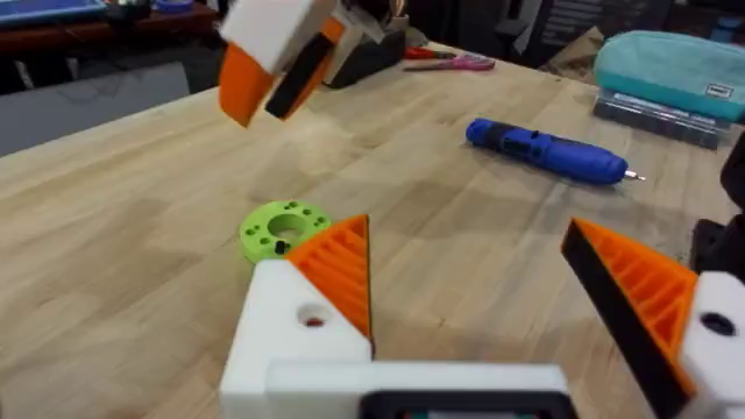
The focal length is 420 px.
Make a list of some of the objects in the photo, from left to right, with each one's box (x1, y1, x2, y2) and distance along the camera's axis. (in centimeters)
1. green plastic ring: [239, 200, 332, 263], 42.1 cm
2. pink scissors: [404, 55, 495, 71], 85.8 cm
3. blue electric screwdriver: [466, 119, 646, 185], 52.1 cm
4. clear plastic case: [593, 90, 731, 149], 65.8 cm
5. teal pencil case: [595, 31, 745, 121], 65.3 cm

